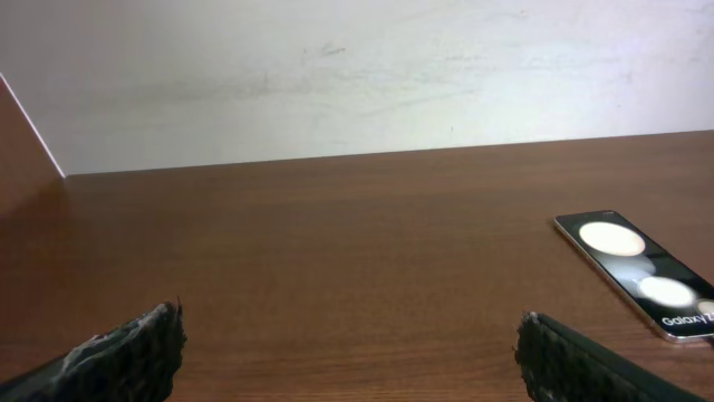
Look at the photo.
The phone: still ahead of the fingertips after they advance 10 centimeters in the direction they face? yes
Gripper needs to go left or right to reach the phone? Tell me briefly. Right for the phone.
